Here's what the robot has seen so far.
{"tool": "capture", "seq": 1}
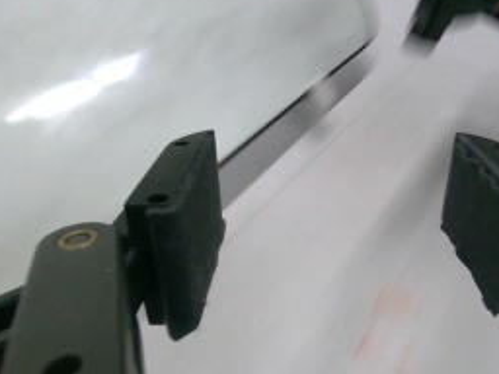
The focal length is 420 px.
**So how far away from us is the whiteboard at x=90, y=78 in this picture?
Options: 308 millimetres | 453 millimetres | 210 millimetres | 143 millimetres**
210 millimetres

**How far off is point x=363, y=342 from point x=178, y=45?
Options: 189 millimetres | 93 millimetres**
189 millimetres

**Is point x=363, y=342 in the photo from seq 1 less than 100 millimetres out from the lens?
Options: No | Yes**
No

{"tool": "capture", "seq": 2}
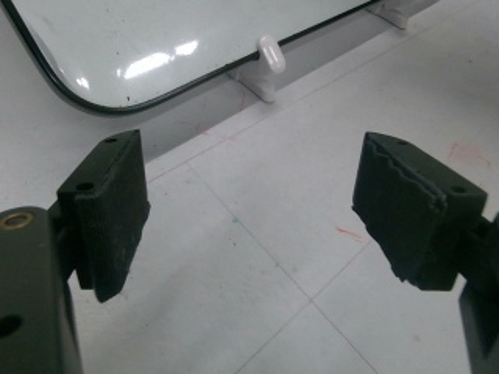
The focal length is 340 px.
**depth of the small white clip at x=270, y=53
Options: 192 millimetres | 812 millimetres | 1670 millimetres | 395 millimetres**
192 millimetres

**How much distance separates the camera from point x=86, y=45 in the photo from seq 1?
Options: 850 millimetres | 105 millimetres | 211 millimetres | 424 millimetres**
211 millimetres

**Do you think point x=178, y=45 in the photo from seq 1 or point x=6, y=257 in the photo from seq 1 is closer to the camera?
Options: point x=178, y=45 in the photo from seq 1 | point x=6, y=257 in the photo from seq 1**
point x=6, y=257 in the photo from seq 1

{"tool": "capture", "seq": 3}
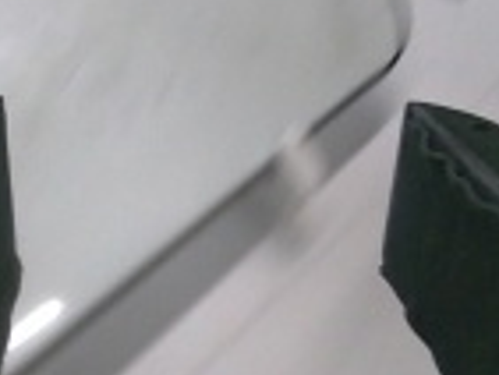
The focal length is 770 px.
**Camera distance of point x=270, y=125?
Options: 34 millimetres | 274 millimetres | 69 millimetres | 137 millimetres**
274 millimetres

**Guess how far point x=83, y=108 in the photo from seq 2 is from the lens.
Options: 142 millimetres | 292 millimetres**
142 millimetres

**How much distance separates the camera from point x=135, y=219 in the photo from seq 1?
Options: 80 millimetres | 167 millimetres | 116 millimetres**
80 millimetres

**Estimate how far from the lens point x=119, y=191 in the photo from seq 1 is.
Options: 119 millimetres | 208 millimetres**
208 millimetres

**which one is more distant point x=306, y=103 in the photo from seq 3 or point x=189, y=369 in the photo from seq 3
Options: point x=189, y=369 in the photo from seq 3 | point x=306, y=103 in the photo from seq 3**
point x=306, y=103 in the photo from seq 3

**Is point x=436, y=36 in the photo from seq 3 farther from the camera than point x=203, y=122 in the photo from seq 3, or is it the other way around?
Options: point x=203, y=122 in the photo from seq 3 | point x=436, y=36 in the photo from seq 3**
point x=436, y=36 in the photo from seq 3

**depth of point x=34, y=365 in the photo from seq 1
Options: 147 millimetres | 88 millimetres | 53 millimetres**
53 millimetres

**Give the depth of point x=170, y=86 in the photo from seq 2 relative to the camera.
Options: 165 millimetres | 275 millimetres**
165 millimetres

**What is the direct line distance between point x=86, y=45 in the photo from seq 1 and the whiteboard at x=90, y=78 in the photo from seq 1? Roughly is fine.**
16 millimetres.

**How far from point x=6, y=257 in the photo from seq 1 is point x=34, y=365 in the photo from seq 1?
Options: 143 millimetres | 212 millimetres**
143 millimetres

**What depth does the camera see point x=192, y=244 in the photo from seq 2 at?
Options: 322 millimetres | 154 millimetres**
154 millimetres

